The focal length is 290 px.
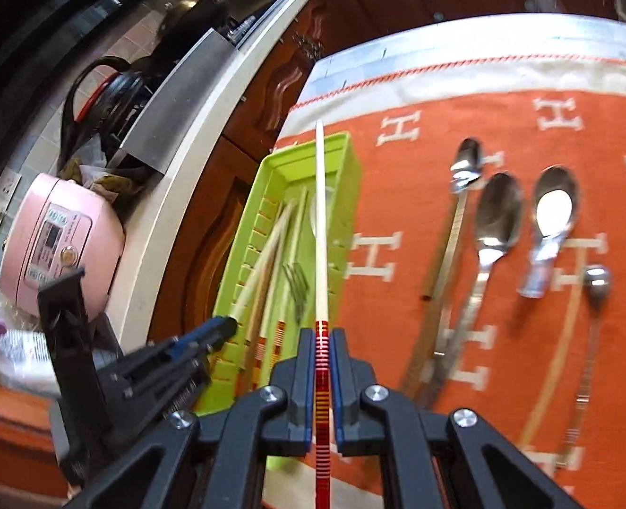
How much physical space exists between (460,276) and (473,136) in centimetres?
13.9

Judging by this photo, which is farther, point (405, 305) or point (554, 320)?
point (405, 305)

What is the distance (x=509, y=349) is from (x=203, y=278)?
41.3cm

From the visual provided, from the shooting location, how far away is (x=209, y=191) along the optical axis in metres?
0.43

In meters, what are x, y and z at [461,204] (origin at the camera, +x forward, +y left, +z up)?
(0.206, -0.118, 0.040)

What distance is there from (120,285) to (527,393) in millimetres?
483

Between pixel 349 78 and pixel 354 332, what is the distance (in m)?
0.37

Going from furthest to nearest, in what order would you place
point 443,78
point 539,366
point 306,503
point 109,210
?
point 109,210, point 443,78, point 306,503, point 539,366

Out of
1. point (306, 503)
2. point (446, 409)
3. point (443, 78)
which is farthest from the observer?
point (443, 78)

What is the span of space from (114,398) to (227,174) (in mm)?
399

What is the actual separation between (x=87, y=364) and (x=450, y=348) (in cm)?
22.4

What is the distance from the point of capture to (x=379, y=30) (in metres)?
0.84

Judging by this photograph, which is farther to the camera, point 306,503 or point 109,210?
point 109,210

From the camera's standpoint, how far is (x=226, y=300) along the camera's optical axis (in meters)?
0.28

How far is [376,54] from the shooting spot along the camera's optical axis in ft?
1.25

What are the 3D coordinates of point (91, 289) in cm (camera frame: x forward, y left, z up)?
(34.7, 34.2, -5.2)

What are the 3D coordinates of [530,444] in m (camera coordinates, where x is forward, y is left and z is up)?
(0.115, -0.140, -0.122)

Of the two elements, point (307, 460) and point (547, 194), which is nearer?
point (547, 194)

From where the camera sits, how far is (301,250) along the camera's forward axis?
29.5 centimetres

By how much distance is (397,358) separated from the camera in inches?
7.85

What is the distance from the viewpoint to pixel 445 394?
0.17m

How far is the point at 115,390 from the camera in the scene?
145 millimetres

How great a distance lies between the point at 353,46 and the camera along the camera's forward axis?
2.729ft
